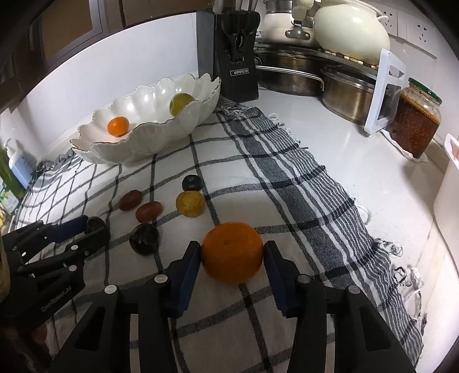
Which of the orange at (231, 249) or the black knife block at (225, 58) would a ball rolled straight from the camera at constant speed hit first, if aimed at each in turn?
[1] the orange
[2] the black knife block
1
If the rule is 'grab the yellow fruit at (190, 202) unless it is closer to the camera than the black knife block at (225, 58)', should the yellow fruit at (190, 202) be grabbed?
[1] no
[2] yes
1
